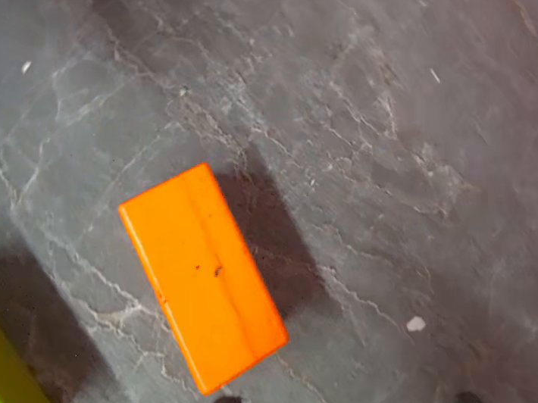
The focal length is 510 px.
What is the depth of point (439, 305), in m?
0.206
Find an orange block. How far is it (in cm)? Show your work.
Position in the image: (204, 279)
Edge pixels: (161, 183), (248, 370)
Size in the image = sqrt((248 - 161)**2 + (370 - 183)**2) = 206 px
Actual size ~ 5.9 cm
Depth = focal length * actual size / size in the image = 510 * 5.9 / 206 = 14.6 cm
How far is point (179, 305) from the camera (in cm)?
15.3
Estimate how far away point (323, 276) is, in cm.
19.6
